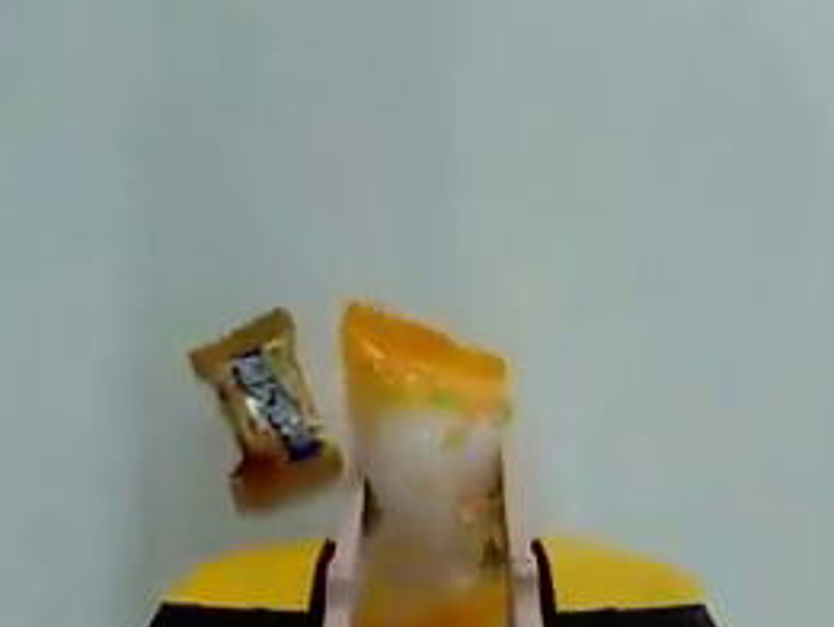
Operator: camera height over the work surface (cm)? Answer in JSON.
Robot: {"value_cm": 16.1}
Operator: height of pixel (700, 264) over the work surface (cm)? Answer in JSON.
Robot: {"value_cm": 0.0}
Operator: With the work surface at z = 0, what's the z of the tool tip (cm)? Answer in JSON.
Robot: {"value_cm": 2.3}
